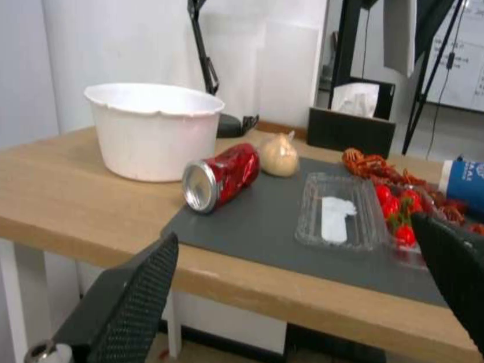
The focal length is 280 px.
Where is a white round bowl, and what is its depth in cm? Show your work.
Pixel: (154, 129)
Opposite edges: (97, 129), (216, 136)
Size in the image = sqrt((216 - 97)^2 + (136 - 129)^2) = 119 px
Real size ≈ 18.5 cm
Distance = focal length * real size / size in the image = 280 * 18.5 / 119 = 43.5 cm
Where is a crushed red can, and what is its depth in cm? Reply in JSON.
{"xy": [214, 179], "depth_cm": 37.0}
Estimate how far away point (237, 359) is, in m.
1.210
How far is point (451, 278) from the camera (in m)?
0.096
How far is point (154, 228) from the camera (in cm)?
35.4
